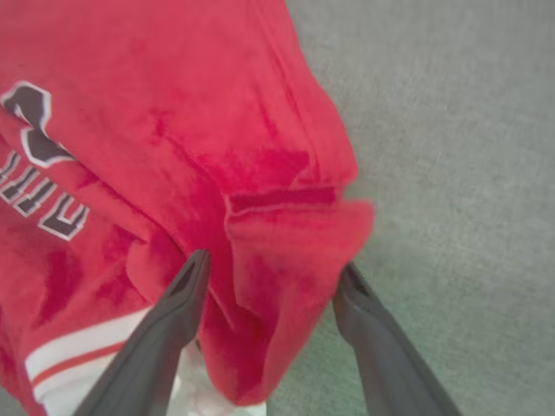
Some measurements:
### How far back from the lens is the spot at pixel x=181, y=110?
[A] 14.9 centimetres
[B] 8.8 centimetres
A

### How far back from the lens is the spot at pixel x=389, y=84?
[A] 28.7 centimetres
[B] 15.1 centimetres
B

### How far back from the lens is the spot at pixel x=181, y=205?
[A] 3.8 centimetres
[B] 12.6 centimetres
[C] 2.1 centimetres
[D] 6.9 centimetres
B

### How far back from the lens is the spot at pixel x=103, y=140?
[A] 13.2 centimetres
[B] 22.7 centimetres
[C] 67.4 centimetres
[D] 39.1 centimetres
A

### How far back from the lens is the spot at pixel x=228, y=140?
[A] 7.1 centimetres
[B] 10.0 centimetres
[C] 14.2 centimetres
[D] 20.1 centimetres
C

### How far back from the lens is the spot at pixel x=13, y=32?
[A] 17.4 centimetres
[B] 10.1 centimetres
A

